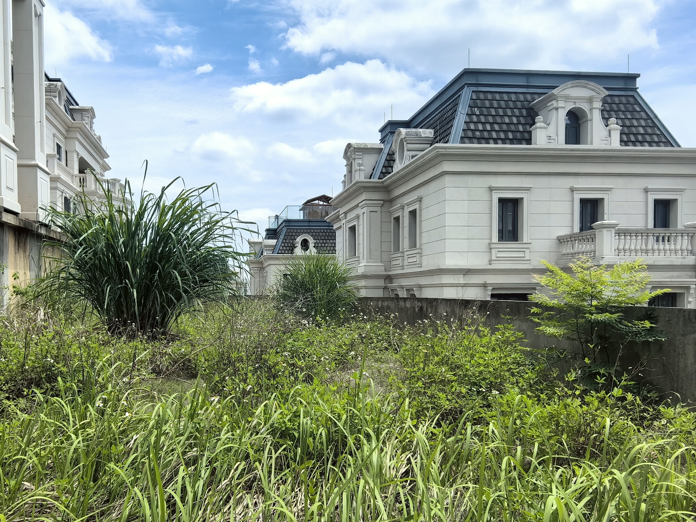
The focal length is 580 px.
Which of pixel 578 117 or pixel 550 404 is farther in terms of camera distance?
pixel 578 117

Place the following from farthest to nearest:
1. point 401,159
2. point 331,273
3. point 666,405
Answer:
point 401,159
point 331,273
point 666,405

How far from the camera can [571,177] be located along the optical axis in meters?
19.8

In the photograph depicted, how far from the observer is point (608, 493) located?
101 inches

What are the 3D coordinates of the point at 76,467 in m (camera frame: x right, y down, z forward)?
(-1.23, 0.93, 2.43)

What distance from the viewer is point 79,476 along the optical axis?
2265 millimetres

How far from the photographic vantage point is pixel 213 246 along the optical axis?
613 cm

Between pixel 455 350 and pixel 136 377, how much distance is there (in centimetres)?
337

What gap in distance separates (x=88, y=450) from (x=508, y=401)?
103 inches

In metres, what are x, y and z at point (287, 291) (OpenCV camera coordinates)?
(-1.92, 0.96, 17.46)

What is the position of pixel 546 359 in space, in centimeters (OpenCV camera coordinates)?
(234, 123, 746)

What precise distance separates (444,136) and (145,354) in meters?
19.0

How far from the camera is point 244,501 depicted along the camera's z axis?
2440mm

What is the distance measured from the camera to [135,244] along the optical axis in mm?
5686

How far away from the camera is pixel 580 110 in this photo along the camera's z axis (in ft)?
66.3

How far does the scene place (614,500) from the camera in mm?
2448

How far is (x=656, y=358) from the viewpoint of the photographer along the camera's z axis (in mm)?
6678

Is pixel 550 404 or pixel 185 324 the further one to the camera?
pixel 185 324

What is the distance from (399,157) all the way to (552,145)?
552 centimetres

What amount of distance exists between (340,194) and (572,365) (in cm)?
2011

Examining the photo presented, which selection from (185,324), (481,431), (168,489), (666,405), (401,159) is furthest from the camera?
(401,159)

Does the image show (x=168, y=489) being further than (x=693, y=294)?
No

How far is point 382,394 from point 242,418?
1540mm
